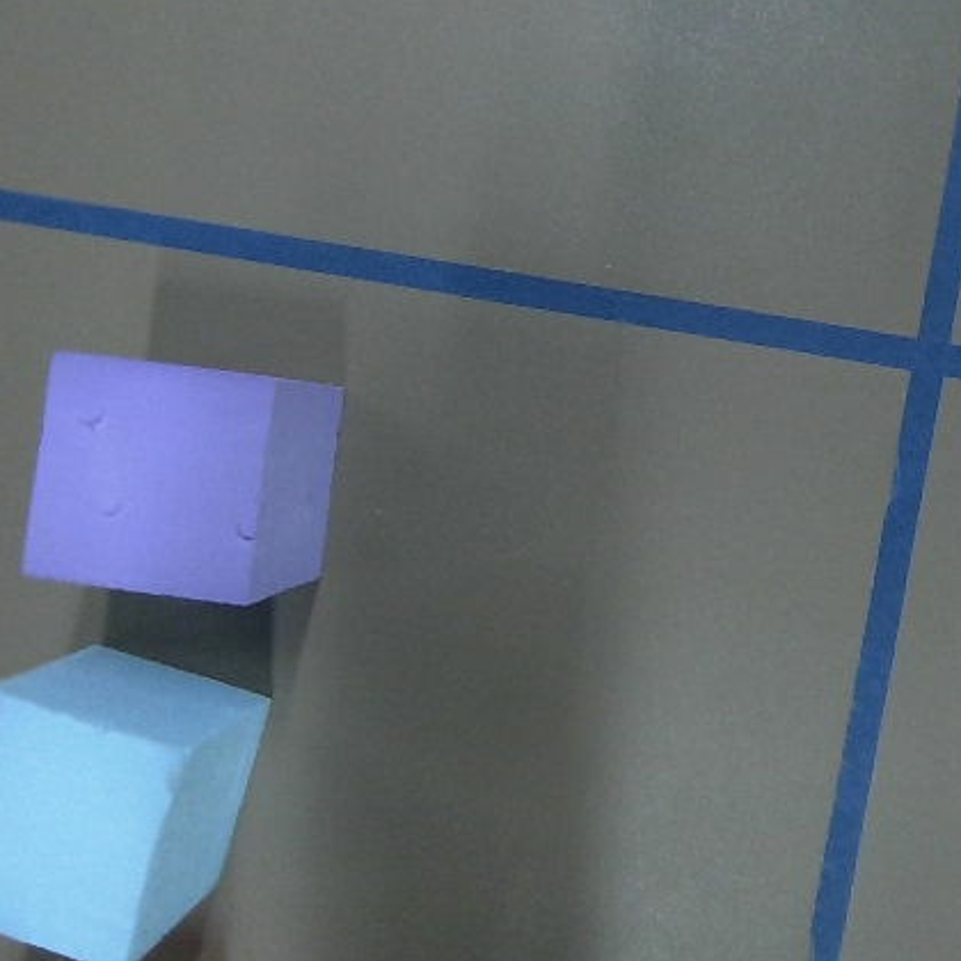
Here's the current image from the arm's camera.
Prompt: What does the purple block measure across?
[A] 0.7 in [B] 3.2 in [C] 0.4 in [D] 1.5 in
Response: [B] 3.2 in

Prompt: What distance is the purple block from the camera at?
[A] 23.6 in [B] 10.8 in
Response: [B] 10.8 in

